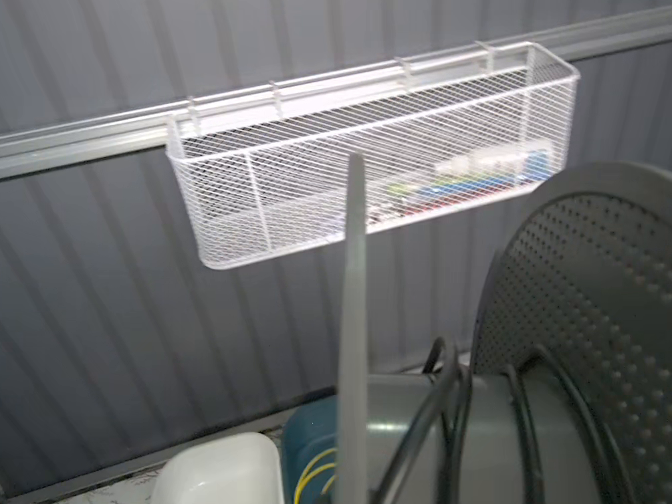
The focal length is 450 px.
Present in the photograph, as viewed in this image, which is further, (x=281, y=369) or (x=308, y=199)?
(x=281, y=369)

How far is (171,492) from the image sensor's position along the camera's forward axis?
59.7 cm

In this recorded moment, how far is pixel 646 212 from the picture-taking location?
0.09m

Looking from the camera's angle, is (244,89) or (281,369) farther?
(281,369)

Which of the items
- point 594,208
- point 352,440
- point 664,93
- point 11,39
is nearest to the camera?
point 352,440

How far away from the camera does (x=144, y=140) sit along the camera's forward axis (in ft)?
1.52

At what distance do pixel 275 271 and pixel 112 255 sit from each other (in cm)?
19.7

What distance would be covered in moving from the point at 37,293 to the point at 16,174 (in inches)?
6.06

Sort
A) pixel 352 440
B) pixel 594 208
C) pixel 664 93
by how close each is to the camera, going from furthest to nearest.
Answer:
1. pixel 664 93
2. pixel 594 208
3. pixel 352 440

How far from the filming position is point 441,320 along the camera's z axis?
29.02 inches

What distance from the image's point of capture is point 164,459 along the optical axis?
27.15 inches

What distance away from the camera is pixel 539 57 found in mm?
492

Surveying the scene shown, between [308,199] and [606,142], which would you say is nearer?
[308,199]

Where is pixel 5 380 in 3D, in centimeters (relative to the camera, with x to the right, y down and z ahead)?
(-42.7, 15.6, 58.8)

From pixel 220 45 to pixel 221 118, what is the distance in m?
0.07

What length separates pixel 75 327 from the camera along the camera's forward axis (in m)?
0.58

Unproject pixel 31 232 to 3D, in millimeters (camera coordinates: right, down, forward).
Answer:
(-334, -19, 503)

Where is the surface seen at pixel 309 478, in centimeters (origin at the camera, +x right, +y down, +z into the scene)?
(-3.5, 28.6, 60.4)

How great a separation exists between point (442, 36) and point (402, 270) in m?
0.30

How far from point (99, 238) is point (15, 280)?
106 mm

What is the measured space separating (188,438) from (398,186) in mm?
540

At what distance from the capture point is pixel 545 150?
1.575 feet

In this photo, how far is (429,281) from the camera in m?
0.69
